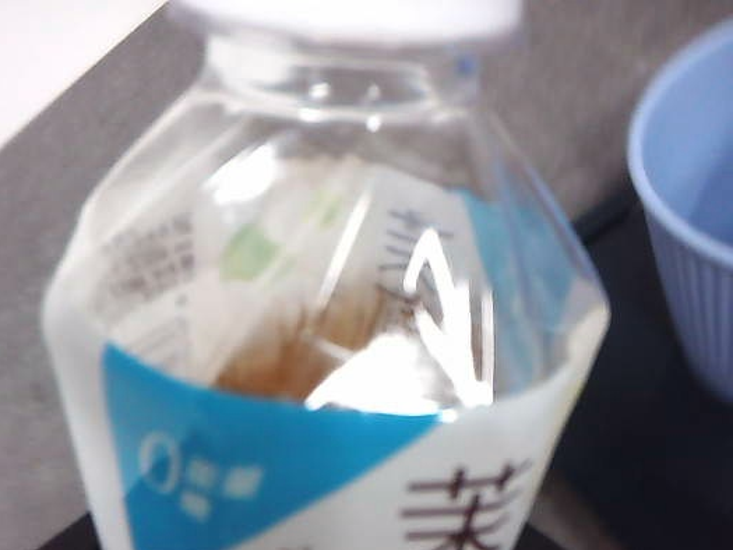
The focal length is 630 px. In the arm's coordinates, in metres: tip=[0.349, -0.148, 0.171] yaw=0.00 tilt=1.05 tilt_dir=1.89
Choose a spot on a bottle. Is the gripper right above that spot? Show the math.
Bottle: at (330, 419)
Spot straight below the gripper: (301, 489)
Offset right in the picture ≈ 0.036 m
Offset up in the picture ≈ -0.022 m, ignoring height (the point only appears above the landing spot because of the viewpoint)
Picture right, in the arm's axes = (cos(yaw), sin(yaw)) = (cos(0.00), sin(0.00)) = (1.000, 0.000)
Picture up, in the arm's axes = (-sin(yaw), cos(yaw)) = (0.000, 1.000)
Move = offset right · picture right + offset up · picture up = 0.036 · (1.000, 0.000) + (-0.022) · (0.000, 1.000) = (0.036, -0.022) m
New position = tip + move = (0.349, -0.148) + (0.036, -0.022) = (0.385, -0.170) m
Distance to move = √(0.036² + (-0.022)²) = 0.042 m
Lined up (within 0.02 m)? 0.042 ≥ 0.02, so no
